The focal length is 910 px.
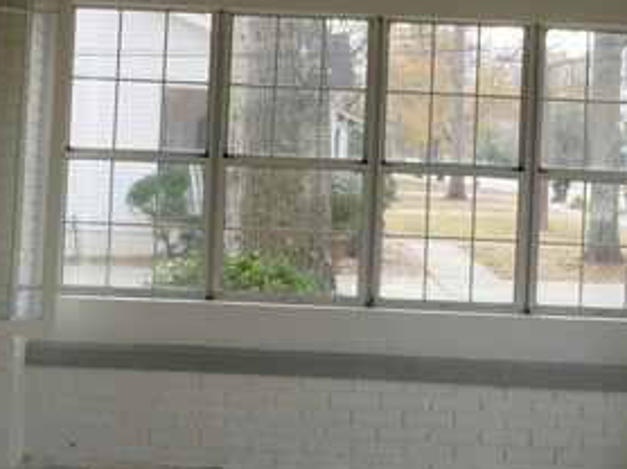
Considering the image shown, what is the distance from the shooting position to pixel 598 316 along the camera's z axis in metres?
4.60

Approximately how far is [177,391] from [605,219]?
7.46 ft

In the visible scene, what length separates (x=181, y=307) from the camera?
14.7 feet

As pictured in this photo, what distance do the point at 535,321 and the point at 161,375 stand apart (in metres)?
1.83

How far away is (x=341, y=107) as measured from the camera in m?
4.53

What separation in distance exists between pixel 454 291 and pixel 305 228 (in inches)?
31.6

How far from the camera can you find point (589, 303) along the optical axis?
4633 mm

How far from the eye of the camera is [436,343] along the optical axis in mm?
4539

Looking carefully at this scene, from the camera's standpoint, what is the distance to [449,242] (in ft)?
15.1

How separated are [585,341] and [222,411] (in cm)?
179

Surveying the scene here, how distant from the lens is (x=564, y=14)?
4.40 meters

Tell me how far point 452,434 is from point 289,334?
905 millimetres

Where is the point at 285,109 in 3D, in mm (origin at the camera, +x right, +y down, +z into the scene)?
(-142, -631, 4521)

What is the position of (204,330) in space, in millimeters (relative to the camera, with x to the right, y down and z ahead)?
(-533, 455, 4504)

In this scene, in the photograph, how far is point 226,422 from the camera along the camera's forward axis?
4490mm

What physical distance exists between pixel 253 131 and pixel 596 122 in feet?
5.65

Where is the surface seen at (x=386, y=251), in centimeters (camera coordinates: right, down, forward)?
(36, 8, 460)

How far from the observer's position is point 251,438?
4502 millimetres
